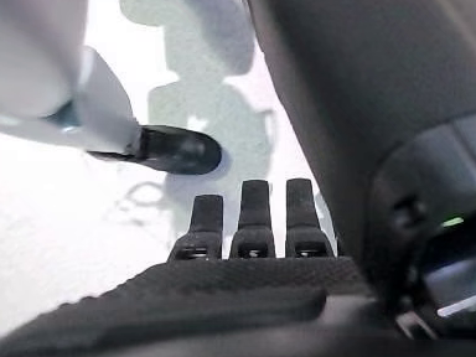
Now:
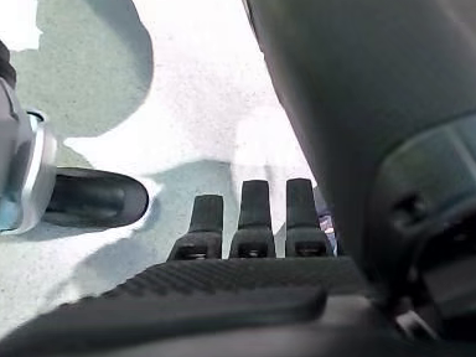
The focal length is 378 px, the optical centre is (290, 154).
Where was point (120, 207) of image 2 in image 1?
[199, 159]
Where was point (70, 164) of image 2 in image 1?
[160, 122]
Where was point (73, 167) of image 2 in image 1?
[163, 125]
